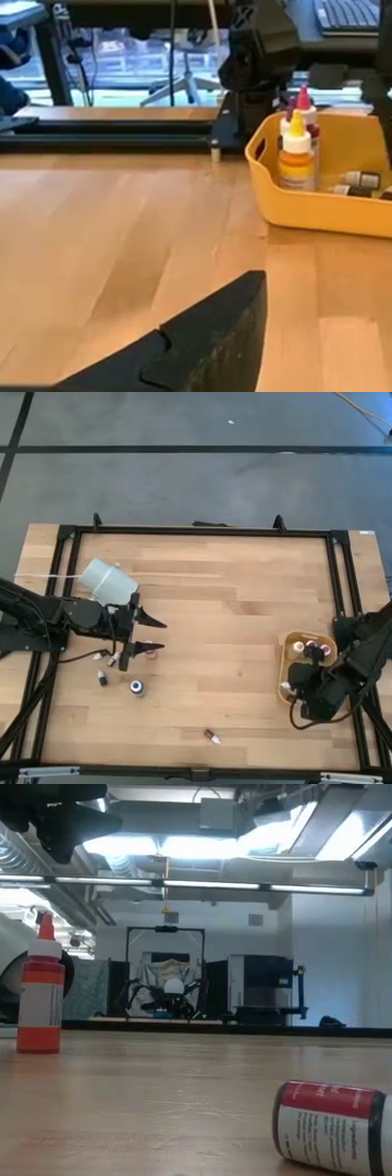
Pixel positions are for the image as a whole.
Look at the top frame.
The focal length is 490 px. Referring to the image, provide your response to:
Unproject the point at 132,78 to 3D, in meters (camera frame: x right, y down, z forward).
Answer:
(-0.385, -0.752, 3.301)

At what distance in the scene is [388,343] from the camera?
35.1 cm

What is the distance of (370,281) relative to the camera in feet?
1.350

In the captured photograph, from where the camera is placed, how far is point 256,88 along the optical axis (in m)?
0.614

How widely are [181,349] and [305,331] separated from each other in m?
0.328

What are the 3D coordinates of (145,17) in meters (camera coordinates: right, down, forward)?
(-0.087, -0.332, 0.952)

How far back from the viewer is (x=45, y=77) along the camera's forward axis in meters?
2.210

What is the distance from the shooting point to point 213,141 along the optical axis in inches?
25.28

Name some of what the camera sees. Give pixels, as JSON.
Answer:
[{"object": "tray", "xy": [350, 184]}]

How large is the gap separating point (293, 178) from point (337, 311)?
0.145 meters

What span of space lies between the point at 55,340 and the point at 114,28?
749mm

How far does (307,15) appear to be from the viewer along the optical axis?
99.3 cm

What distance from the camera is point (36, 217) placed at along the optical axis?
22.18 inches

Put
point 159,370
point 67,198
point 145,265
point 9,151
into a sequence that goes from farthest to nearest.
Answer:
point 9,151 → point 67,198 → point 145,265 → point 159,370

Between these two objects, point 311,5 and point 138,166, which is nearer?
point 138,166

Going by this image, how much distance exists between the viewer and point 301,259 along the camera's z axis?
1.479 ft

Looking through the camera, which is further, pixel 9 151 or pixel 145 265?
pixel 9 151

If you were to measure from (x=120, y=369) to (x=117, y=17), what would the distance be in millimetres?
977
